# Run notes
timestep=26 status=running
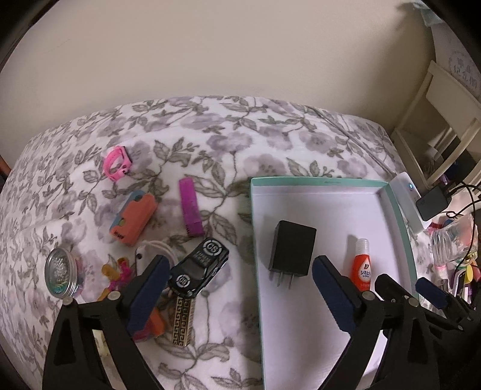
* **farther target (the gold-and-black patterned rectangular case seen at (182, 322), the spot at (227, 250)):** spot at (227, 250)
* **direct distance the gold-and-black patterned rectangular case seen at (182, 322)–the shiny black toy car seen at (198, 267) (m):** 0.061
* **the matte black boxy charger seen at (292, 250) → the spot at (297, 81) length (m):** 0.362
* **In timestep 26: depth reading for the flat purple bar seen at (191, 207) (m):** 0.216
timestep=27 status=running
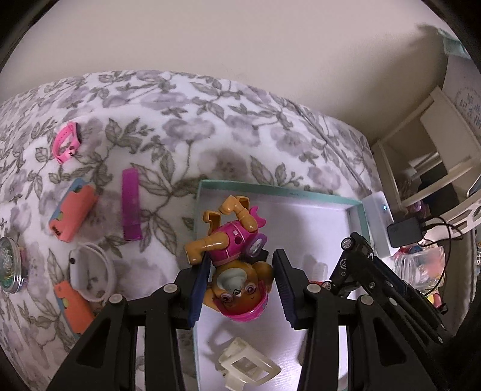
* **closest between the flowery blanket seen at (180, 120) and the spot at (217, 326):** spot at (217, 326)
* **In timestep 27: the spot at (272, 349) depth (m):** 0.155
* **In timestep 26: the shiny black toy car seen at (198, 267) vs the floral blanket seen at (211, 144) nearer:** shiny black toy car
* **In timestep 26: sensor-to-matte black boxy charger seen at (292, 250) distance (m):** 0.175
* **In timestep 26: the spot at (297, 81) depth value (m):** 0.325
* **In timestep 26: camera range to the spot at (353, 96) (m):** 0.333
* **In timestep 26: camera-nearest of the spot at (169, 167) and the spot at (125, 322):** spot at (125, 322)
